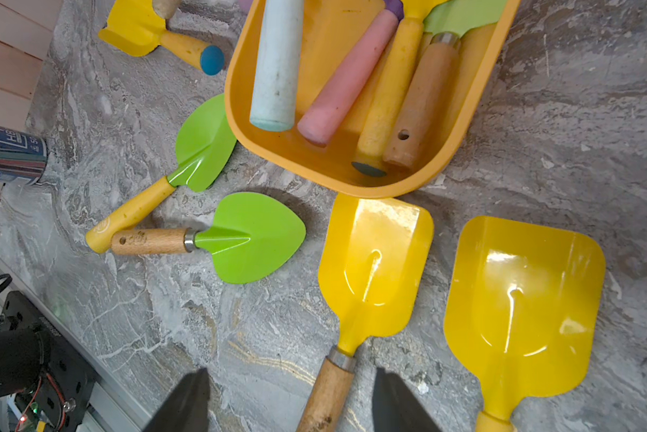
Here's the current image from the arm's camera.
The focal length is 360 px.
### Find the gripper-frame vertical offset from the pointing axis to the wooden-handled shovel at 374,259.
Shift 6.5 cm down.

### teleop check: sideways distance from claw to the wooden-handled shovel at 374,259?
Close to 5.4 cm right.

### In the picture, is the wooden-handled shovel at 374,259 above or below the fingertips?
In the picture, the wooden-handled shovel at 374,259 is above the fingertips.

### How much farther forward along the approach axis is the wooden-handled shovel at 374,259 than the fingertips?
13.9 cm along the approach axis.

